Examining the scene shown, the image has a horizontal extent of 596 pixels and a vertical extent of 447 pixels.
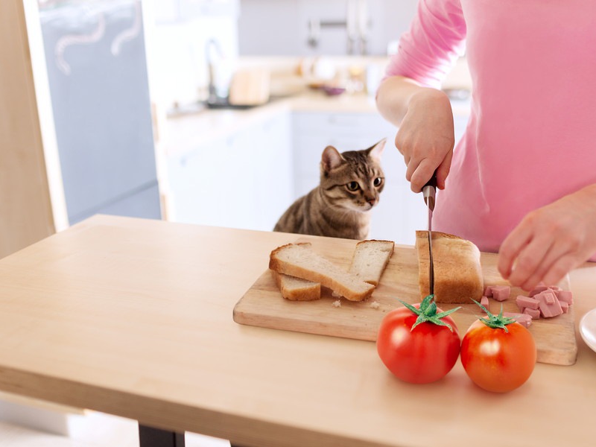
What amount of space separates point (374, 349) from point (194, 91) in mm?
3116

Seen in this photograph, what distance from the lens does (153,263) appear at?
1131 mm

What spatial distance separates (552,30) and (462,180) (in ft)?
1.10

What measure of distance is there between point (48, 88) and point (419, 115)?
1.40m

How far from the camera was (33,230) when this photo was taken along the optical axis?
213 cm

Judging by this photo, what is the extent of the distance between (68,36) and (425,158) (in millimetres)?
1485

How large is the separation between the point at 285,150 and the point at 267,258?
2.60m

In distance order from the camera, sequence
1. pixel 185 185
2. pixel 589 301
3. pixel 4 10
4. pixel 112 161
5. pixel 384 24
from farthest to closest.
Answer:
pixel 384 24 → pixel 185 185 → pixel 112 161 → pixel 4 10 → pixel 589 301

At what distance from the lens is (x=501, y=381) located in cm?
70

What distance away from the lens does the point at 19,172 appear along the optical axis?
2073mm

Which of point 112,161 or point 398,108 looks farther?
point 112,161

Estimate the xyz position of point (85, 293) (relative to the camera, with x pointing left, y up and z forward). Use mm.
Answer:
(346, -113, 1016)

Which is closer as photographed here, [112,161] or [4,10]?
[4,10]

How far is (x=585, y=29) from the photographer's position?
992 millimetres

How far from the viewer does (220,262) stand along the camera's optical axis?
1.13 m

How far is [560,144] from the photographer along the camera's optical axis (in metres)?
1.07

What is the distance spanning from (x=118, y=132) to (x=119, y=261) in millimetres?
1279

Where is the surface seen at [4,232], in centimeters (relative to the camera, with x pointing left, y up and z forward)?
(101, -3, 217)

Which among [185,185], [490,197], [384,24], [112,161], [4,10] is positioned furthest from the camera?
[384,24]

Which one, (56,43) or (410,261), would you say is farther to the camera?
(56,43)

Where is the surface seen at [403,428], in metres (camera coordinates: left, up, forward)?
(-0.12, -0.22, 0.68)

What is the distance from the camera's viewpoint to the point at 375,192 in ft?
4.54

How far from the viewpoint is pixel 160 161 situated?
8.36 ft
